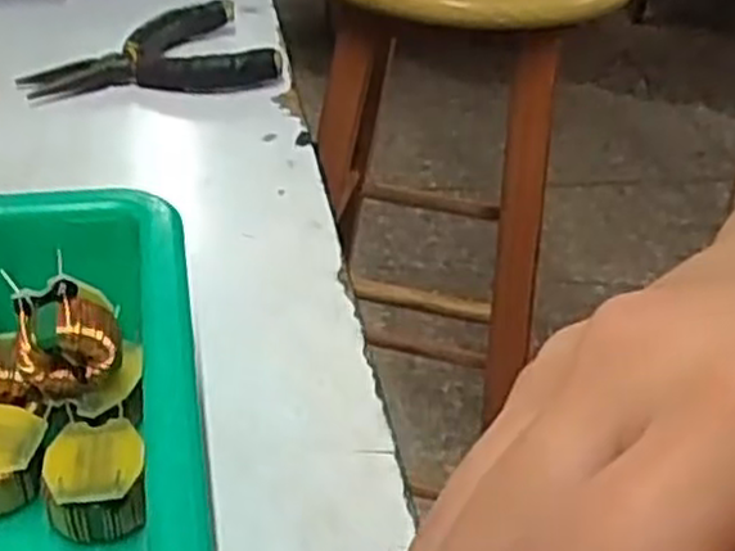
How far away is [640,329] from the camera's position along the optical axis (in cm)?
14.6

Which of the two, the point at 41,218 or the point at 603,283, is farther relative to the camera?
the point at 603,283

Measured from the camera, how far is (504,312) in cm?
90.4

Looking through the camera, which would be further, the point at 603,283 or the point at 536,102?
the point at 603,283

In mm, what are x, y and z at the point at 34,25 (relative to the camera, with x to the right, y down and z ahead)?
(-207, -156, 576)

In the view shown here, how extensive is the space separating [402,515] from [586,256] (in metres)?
1.576

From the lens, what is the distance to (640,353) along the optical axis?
0.471ft

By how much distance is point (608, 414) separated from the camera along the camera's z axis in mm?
143

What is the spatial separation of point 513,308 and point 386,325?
35.2 cm

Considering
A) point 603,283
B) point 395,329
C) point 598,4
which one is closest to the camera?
point 598,4

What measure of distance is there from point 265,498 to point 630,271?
5.104 feet

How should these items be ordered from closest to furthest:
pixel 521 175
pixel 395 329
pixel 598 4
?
pixel 598 4 → pixel 521 175 → pixel 395 329

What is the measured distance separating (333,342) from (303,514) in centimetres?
7.6

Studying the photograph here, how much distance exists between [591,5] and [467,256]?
3.181ft

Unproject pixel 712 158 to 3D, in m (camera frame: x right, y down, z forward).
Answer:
(0.701, -0.235, 2.066)

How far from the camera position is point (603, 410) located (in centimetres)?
14.4

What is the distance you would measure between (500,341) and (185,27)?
0.497 m

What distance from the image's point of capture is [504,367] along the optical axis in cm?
91.4

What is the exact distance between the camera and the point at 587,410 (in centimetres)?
14.6

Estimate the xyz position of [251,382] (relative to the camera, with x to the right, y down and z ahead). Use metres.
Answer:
(-0.037, 0.034, 0.298)

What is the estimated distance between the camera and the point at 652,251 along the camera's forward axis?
5.878 ft

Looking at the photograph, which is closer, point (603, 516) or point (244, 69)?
point (603, 516)

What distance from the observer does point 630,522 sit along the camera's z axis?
0.126 meters
